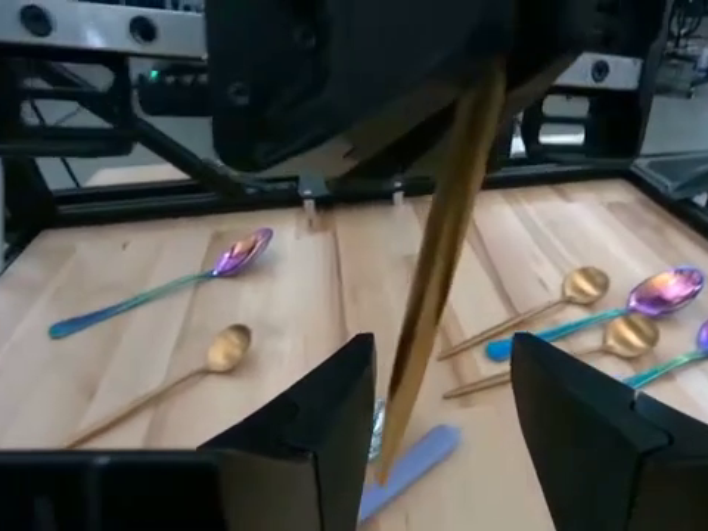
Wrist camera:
The teal handle near <499, 347> sits 278 millimeters from the gripper's fingertips.
The lateral shift required before the jaws line up with the purple-and-teal spoon near <247, 250> is 167 millimeters to the left.
The straight-line distance between the gripper tips and the gold spoon near <229, 345> is 294 millimeters.
The estimated depth of the purple-and-teal spoon near <247, 250> from the camera is 472 millimeters.
